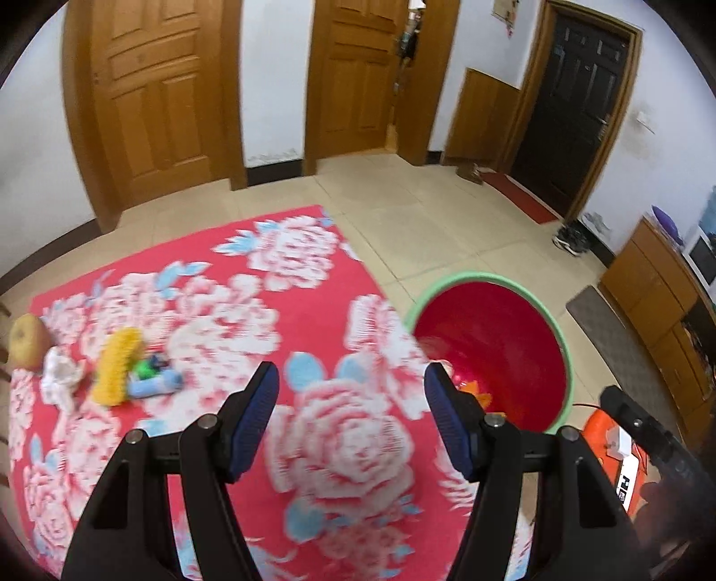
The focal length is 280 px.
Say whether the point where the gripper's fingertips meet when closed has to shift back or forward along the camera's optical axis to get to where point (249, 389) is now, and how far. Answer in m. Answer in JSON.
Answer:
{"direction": "back", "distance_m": 0.039}

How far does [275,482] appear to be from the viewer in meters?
0.16

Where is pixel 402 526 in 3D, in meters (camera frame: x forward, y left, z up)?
(0.148, -0.035, -0.171)

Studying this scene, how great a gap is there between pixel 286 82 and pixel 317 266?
136.6 cm

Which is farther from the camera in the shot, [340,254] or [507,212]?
[507,212]

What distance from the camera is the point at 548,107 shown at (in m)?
1.53

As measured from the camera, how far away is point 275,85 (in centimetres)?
107.0

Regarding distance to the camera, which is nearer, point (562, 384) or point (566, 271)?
point (562, 384)

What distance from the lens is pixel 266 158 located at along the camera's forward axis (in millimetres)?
1395

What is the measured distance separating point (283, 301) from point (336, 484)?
0.591 feet

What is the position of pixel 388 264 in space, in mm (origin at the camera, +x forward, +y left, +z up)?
(1150, -140, 132)

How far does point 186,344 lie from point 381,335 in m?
0.19

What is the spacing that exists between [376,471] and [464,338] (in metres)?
0.33

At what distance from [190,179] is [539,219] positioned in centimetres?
245.5

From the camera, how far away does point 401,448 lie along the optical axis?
0.19 meters

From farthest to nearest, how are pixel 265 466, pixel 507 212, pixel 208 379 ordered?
pixel 507 212 > pixel 208 379 > pixel 265 466

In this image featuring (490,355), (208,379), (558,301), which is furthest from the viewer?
(558,301)

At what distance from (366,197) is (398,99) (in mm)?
1078

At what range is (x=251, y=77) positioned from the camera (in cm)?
97.9

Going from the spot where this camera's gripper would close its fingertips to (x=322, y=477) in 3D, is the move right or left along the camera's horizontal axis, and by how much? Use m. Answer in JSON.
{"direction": "left", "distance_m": 0.024}

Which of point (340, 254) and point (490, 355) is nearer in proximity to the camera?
point (340, 254)

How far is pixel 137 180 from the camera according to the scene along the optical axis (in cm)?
117.9

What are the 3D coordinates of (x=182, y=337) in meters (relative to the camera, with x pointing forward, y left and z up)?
(0.230, 0.169, -0.041)

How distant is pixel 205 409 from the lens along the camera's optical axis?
19.0cm

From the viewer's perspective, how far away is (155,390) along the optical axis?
0.18 m

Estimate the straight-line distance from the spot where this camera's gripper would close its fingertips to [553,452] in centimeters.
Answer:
9.6

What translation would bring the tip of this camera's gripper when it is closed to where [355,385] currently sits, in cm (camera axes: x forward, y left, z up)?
(9.4, 0.0, -4.1)
